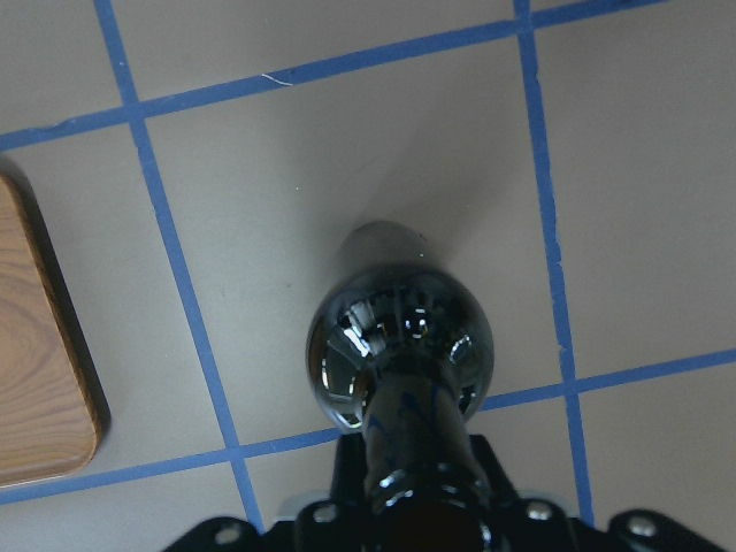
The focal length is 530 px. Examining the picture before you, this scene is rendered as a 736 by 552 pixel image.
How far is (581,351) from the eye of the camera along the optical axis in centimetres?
36.9

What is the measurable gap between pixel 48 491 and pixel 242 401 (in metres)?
0.16

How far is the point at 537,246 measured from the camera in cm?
35.1

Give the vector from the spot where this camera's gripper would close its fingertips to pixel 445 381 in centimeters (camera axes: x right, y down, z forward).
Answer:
(1.1, -2.5, 0.7)

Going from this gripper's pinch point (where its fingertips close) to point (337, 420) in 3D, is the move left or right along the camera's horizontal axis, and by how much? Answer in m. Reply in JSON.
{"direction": "left", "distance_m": 0.025}

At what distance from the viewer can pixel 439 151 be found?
13.22 inches

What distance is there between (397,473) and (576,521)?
0.04m

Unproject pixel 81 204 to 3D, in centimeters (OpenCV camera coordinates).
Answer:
(-18.5, -4.7, 34.1)

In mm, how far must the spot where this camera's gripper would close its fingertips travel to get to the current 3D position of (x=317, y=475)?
250

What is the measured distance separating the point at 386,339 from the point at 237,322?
0.660ft

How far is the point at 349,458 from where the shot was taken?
0.14 meters

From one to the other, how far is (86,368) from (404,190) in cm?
24.8

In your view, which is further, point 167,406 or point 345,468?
point 167,406

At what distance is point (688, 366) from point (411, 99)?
26.6 cm

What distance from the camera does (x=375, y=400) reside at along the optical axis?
0.16 meters

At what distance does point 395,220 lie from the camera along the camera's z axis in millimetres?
345

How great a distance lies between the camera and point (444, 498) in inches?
4.45

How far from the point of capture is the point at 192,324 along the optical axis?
36.1 cm

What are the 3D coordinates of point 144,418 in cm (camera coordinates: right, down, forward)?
(-16.0, 9.9, 37.7)

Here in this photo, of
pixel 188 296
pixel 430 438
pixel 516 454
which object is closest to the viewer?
pixel 430 438

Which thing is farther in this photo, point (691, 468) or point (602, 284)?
point (691, 468)

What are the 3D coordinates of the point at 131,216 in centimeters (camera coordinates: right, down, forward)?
(-15.4, -3.9, 34.3)

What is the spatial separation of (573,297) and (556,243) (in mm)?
40

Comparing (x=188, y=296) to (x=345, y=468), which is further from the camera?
(x=188, y=296)

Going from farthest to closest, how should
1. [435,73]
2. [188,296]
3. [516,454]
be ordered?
[516,454] → [188,296] → [435,73]

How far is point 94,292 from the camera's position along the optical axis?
0.35 meters

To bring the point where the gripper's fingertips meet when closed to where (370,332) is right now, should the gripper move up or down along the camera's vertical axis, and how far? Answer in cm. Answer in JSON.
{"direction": "up", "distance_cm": 3.8}
